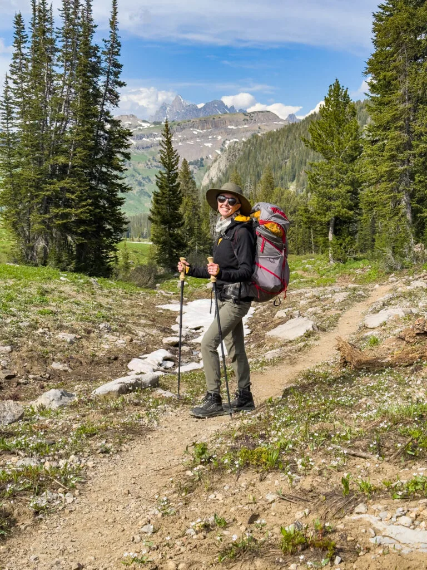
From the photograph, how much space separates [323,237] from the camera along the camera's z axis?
35688 mm

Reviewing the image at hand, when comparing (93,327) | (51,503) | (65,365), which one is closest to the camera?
(51,503)

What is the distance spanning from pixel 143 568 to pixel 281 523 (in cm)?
127

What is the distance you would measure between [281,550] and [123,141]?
3639 centimetres

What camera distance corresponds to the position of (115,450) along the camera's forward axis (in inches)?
235

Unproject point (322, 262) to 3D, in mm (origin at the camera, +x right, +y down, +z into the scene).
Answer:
(10460, -2156, 37219)

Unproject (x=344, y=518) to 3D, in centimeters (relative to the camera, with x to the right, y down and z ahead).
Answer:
(114, 203, 338)

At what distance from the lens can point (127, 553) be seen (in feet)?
11.8

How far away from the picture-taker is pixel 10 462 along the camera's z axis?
534cm

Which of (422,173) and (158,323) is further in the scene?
(422,173)

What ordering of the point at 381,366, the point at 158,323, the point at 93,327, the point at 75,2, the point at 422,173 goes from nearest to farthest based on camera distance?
the point at 381,366 → the point at 93,327 → the point at 158,323 → the point at 422,173 → the point at 75,2

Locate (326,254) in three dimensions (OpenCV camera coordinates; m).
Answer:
(10.85, -2.92, 37.47)

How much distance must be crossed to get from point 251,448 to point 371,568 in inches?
95.7

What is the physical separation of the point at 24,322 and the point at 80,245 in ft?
68.2

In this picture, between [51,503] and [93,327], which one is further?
[93,327]

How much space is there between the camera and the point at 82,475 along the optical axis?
5.21 m

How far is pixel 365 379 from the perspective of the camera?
25.7ft

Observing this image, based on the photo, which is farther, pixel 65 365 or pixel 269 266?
pixel 65 365

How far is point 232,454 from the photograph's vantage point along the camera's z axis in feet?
16.5

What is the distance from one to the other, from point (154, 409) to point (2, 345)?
6.68m

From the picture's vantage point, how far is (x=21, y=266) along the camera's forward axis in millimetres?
24578

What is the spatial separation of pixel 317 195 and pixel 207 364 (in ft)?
101

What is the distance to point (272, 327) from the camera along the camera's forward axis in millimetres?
16719
